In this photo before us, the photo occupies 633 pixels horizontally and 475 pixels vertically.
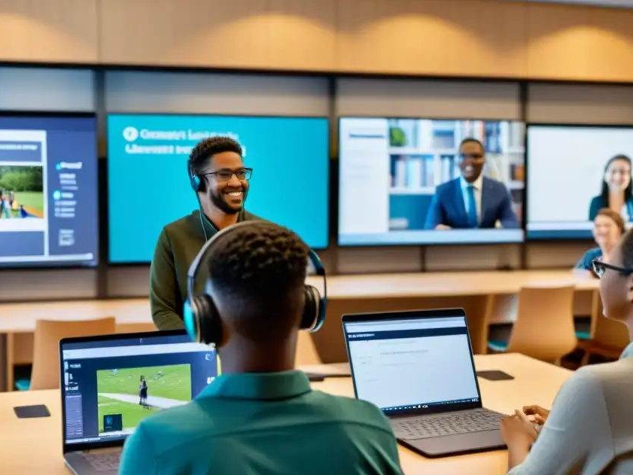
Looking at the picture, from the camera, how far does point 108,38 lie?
5200mm

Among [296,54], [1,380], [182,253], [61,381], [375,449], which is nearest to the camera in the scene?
[375,449]

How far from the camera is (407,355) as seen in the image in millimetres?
2377

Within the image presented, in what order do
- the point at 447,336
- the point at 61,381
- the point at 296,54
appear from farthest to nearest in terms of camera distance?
the point at 296,54 > the point at 447,336 > the point at 61,381

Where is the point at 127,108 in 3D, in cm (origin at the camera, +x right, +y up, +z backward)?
(-119, 81, -549)

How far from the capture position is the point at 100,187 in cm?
537

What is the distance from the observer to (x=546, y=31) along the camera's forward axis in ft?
20.4

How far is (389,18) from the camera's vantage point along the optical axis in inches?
228

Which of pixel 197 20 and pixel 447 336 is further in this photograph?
pixel 197 20

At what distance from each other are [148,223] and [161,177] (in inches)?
11.8

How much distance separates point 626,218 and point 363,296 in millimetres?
2487

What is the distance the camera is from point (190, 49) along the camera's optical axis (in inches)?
211

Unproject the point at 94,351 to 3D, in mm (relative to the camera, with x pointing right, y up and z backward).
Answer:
(-523, -268, -2037)

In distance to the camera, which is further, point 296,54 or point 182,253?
point 296,54

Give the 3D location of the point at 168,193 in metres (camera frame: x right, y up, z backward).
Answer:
(-0.92, 0.28, -5.39)

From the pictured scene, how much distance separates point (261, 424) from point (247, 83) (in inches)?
185

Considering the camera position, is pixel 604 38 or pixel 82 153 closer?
pixel 82 153

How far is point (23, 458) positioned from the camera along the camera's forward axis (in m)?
2.04

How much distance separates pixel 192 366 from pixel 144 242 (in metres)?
3.31

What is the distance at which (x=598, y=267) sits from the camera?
192 cm

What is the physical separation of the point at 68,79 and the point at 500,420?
393cm

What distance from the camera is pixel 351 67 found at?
5.72 meters

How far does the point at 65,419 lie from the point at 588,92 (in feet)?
18.3
